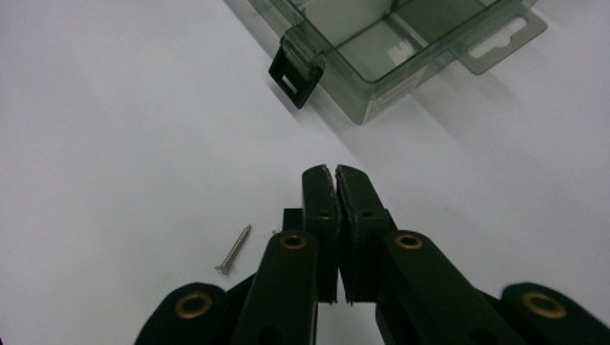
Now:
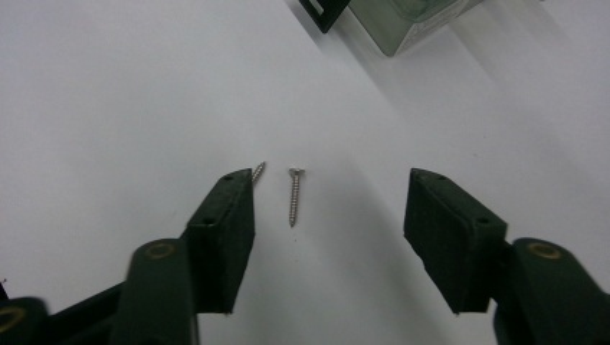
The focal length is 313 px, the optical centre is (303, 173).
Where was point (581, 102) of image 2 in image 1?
[540, 155]
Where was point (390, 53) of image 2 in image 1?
[359, 122]
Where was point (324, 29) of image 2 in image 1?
[299, 106]
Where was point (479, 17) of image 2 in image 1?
[438, 86]
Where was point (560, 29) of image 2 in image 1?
[511, 92]
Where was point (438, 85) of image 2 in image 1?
[405, 147]
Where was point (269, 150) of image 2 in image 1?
[254, 214]
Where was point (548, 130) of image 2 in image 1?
[512, 182]
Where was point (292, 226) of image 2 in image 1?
hidden
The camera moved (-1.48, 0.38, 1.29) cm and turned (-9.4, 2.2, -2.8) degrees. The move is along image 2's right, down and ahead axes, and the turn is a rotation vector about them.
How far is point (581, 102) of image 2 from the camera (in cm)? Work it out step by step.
In image 1: (540, 155)
Lens distortion: small
Without the rotation = (540, 155) rotated by (9.4, -2.2, 2.8) degrees = (528, 115)
Shift in x = 528 − 581 = -53 px
Pixels from centre = 528 − 303 = 225 px
Depth = (focal length × move right − pixels from centre × move ahead) ÷ shift = (313 × (-1.48) − 225 × 1.29) ÷ (-53) = (-463.24 − 290.25) ÷ (-53) = -753.49 ÷ (-53) = 14.2 cm
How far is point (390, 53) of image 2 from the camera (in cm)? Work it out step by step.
In image 1: (359, 122)
Lens distortion: small
Without the rotation = (359, 122) rotated by (9.4, -2.2, 2.8) degrees = (352, 71)
Shift in x = 352 − 390 = -38 px
Pixels from centre = 352 − 303 = 49 px
Depth = (focal length × move right − pixels from centre × move ahead) ÷ shift = (313 × (-1.48) − 49 × 1.29) ÷ (-38) = (-463.24 − 63.21) ÷ (-38) = -526.45 ÷ (-38) = 13.9 cm
